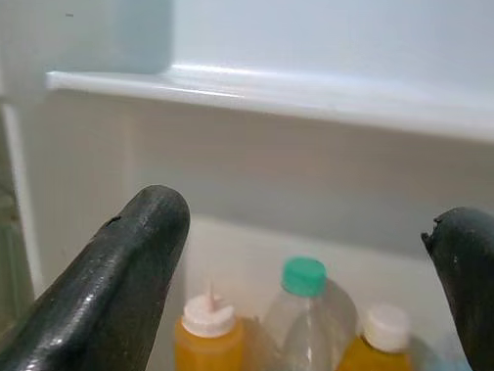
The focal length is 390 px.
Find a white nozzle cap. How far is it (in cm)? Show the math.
Position in the image: (386, 326)
Endpoints: (385, 351), (388, 304)
Size in pixels = √((388 - 385)² + (351 - 304)²) = 47 px
True size ≈ 2.8 cm
Depth = focal length × true size / size in pixels = 390 × 2.8 / 47 = 23.2 cm
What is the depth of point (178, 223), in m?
0.095
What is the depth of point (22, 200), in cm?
23.2
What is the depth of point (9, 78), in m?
0.201
